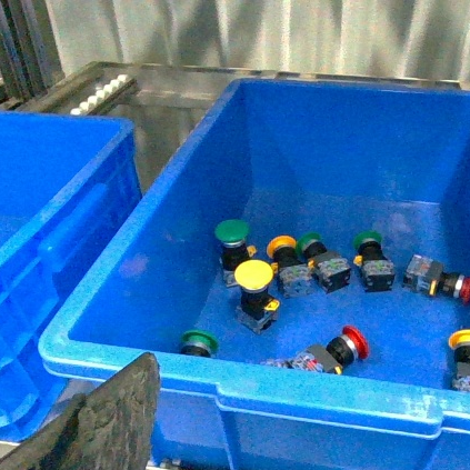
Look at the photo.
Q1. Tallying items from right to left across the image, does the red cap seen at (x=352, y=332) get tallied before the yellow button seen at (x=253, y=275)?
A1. Yes

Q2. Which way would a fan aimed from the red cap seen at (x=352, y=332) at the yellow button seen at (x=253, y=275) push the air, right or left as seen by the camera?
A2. Left

